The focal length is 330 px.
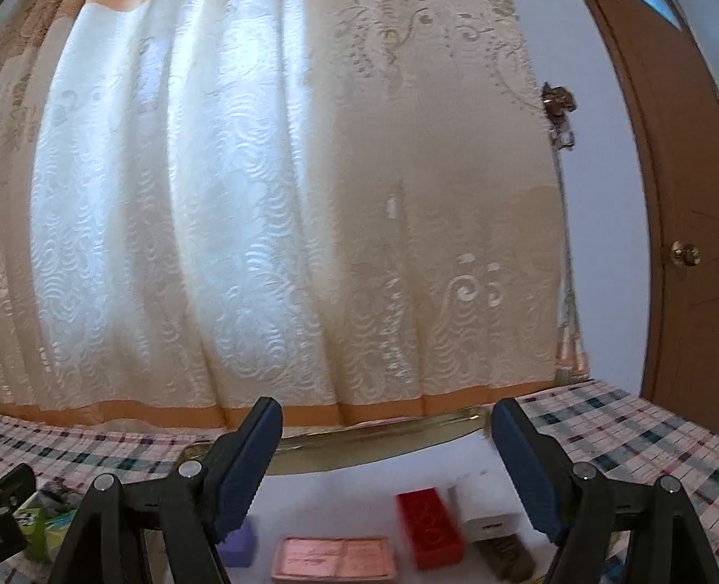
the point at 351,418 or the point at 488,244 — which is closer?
the point at 488,244

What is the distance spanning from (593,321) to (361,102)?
494mm

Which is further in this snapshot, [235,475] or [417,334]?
[417,334]

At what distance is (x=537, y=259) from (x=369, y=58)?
318mm

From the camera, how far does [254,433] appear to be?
0.088 metres

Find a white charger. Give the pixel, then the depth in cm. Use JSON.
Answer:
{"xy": [486, 505], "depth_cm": 16.2}

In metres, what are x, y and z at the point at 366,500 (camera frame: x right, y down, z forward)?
(0.003, 0.167, 0.227)

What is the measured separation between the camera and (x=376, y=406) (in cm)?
38.2

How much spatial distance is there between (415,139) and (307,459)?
342 mm

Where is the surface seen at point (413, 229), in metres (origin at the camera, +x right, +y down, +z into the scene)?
(0.057, -0.067, 0.349)

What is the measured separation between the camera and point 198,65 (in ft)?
0.999

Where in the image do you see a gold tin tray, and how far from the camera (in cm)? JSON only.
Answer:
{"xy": [381, 429], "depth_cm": 28.3}

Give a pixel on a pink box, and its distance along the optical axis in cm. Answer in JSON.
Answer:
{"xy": [335, 562], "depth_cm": 14.8}

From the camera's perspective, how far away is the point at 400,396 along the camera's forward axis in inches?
14.97

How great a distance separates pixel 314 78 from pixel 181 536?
0.426 m

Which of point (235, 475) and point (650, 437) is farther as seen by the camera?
point (650, 437)

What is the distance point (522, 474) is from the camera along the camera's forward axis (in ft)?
0.245

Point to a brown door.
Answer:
(698, 243)

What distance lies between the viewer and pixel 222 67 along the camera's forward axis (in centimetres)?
30.1

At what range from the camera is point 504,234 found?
1.169ft

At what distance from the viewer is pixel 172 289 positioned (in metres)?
0.329

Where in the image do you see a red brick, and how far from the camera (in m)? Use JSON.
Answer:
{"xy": [429, 528], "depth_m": 0.167}
